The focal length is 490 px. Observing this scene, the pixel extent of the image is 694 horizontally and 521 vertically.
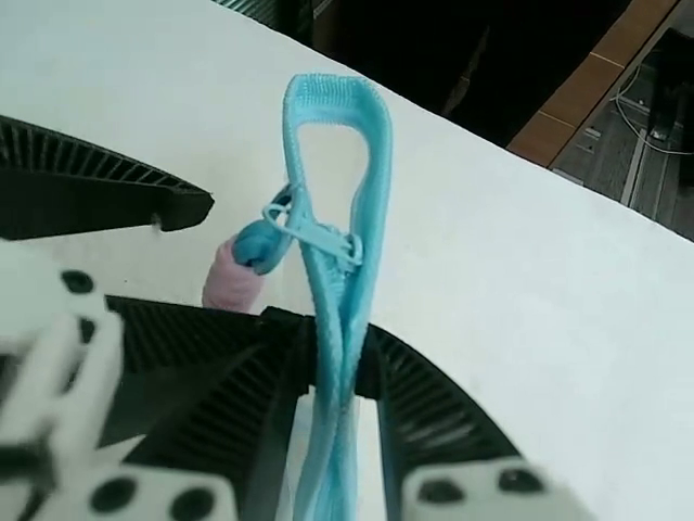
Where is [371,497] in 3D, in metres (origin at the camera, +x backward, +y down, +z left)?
(-0.305, 0.151, -0.019)

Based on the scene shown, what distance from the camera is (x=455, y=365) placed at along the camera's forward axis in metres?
0.36

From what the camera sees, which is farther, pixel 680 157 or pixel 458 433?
pixel 680 157

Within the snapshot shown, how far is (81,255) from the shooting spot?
0.36m

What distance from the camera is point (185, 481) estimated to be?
78 millimetres

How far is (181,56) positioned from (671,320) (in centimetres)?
49.5

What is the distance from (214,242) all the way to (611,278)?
1.087ft

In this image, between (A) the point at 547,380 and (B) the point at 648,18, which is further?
(B) the point at 648,18

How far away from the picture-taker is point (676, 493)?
341mm

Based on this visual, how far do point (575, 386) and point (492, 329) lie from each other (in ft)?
0.23

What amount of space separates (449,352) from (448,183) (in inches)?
6.24

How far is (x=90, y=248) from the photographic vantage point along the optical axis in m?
0.36

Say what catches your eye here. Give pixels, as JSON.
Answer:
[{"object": "blue zipper band", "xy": [337, 207]}]

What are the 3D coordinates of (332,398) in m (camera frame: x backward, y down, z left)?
(-0.128, 0.038, 0.002)

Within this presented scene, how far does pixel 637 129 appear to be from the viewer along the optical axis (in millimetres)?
1661

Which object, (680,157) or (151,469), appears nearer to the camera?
(151,469)

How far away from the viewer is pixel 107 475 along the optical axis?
0.252 feet

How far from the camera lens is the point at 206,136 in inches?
16.92
